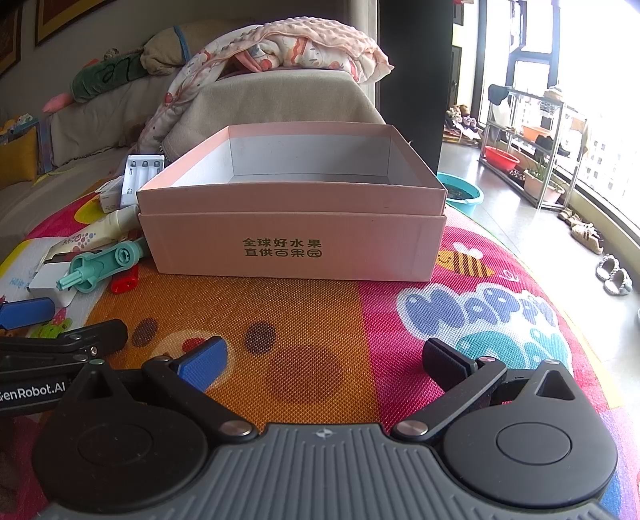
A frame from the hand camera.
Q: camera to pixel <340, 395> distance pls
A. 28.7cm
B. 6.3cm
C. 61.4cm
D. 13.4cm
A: D
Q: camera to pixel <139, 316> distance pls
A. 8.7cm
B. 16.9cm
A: B
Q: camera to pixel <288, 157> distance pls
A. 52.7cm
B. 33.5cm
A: B
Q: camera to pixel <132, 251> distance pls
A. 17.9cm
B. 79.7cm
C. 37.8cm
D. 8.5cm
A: A
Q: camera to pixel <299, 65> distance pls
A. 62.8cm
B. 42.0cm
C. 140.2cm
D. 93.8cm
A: B
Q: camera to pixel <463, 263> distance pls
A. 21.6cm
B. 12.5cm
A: A
